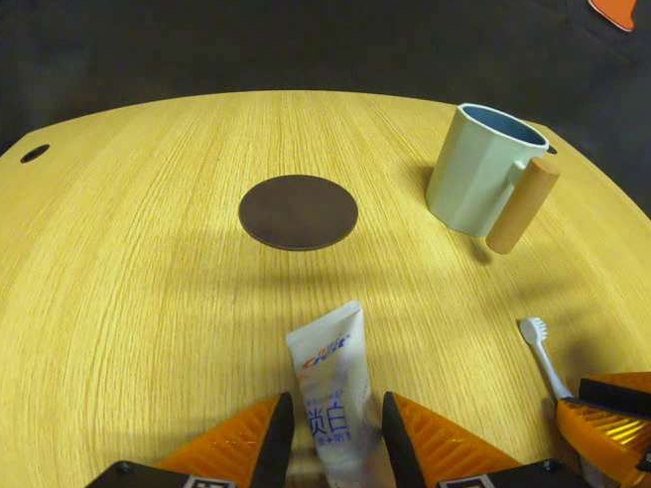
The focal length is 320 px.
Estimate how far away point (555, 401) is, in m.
0.17
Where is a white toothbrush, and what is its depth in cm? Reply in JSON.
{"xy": [531, 325], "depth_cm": 19.1}
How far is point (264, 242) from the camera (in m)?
0.23
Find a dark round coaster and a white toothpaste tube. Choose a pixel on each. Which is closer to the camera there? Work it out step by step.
Dark round coaster: at (298, 211), depth ≈ 25.0 cm
White toothpaste tube: at (341, 367), depth ≈ 13.6 cm
Compare the depths: 13.6 < 25.0
Closer to the camera: white toothpaste tube
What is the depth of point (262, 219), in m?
0.24
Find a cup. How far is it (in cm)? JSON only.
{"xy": [491, 147], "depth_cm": 19.1}
